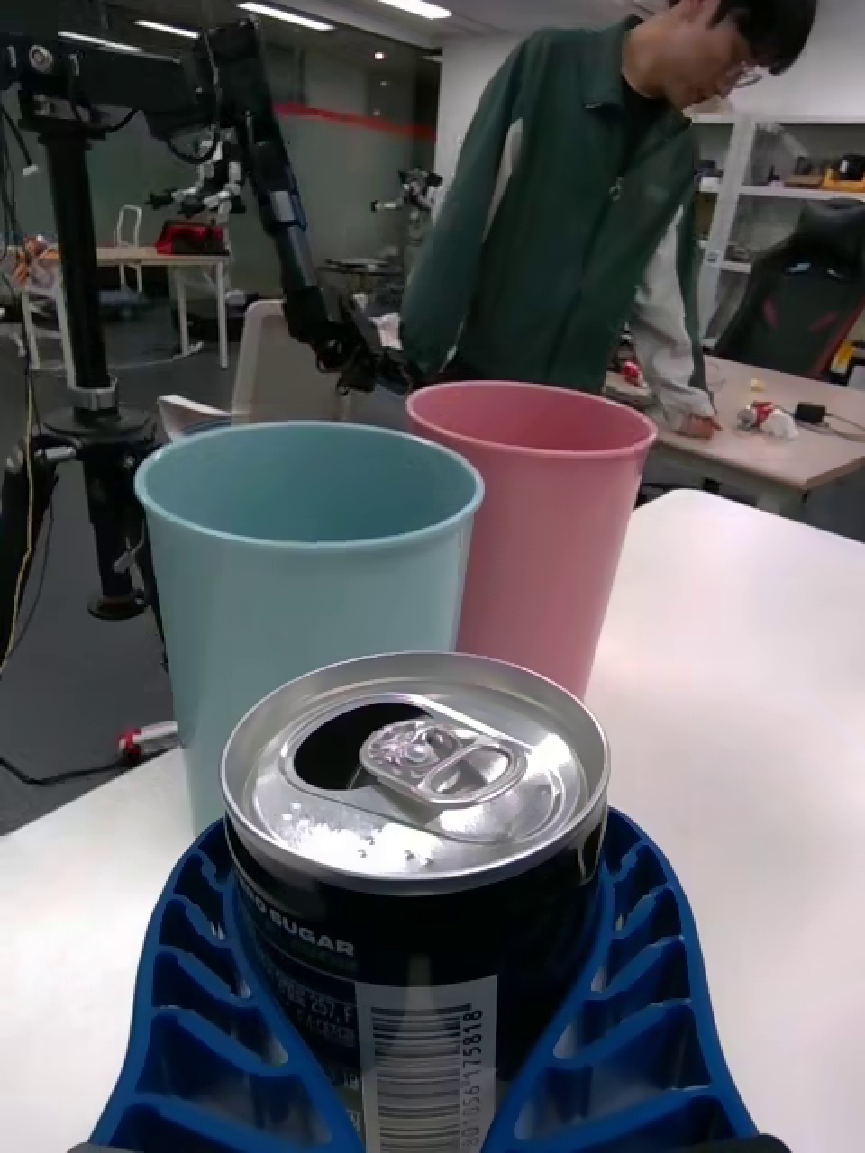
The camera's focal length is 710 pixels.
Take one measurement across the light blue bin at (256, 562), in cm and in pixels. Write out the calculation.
Real size ≈ 14.0 cm
Edge pixels: (165, 637), (462, 585)
Size in the image = √((462 − 165)² + (637 − 585)²) = 302 px
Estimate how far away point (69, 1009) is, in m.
0.327
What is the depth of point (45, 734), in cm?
166.9
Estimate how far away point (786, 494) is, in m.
1.410
